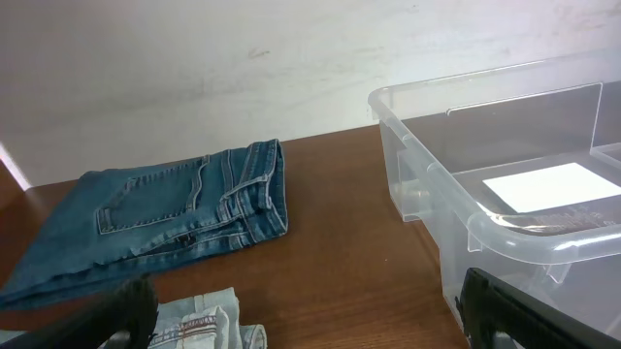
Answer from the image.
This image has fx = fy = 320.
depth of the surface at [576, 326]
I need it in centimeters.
6.1 cm from the camera.

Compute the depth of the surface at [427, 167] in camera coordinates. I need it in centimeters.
I'd say 21.4 cm.

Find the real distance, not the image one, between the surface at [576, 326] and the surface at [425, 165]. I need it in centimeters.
About 16.2 cm.

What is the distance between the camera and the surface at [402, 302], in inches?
Looks like 11.0 in.

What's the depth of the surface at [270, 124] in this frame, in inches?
Around 24.8 in.

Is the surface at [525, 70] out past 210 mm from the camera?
yes

